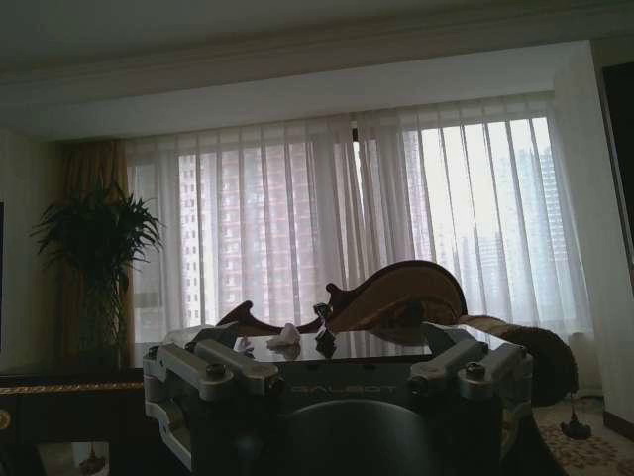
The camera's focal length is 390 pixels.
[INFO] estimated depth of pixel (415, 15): 7.2 feet.
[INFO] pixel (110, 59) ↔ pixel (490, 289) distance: 10.0 feet.
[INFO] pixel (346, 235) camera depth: 10.0 feet.
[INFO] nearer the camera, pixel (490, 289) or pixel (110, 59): Pixel (110, 59).
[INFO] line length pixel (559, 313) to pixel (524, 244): 1.8 feet.
